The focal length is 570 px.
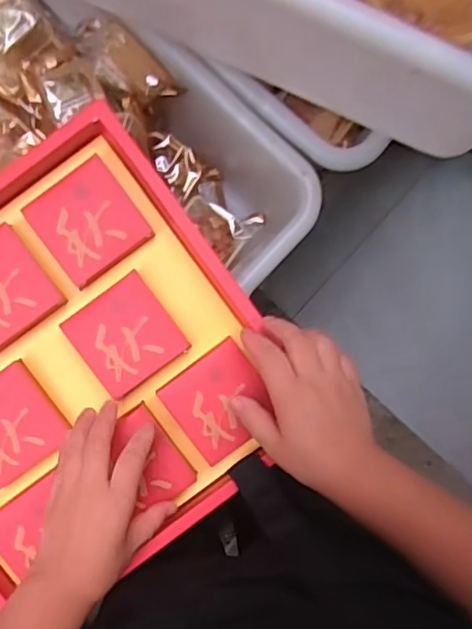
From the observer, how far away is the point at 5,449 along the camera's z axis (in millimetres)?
487

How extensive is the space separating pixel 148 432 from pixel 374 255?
3.086ft

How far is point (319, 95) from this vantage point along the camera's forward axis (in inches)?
22.96

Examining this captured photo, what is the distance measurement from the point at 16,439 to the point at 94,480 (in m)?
0.110

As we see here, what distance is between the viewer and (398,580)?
362 mm

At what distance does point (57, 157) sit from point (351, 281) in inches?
35.27

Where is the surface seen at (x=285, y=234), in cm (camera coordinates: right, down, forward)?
(4.8, -7.5, 59.3)

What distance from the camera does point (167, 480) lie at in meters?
0.500

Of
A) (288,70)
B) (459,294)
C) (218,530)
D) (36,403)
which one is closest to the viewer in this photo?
(218,530)

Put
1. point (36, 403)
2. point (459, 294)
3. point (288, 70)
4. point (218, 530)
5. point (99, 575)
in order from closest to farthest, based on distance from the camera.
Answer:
1. point (99, 575)
2. point (218, 530)
3. point (36, 403)
4. point (288, 70)
5. point (459, 294)

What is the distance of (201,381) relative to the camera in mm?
514

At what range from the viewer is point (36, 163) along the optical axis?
521mm

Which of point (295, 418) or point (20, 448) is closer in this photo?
point (295, 418)

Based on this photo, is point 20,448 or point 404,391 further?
point 404,391

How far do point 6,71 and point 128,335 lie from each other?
0.353 m

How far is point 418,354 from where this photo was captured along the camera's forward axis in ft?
4.266

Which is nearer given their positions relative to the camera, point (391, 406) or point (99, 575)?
point (99, 575)

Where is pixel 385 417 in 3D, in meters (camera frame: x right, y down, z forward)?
(0.319, 0.230, 1.250)

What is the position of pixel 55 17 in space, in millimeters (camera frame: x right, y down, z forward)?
(-203, -322, 675)

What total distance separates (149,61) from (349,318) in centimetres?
84.6

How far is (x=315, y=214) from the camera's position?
1.953ft

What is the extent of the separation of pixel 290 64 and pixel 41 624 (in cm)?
49.9

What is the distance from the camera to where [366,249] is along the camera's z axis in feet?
4.275
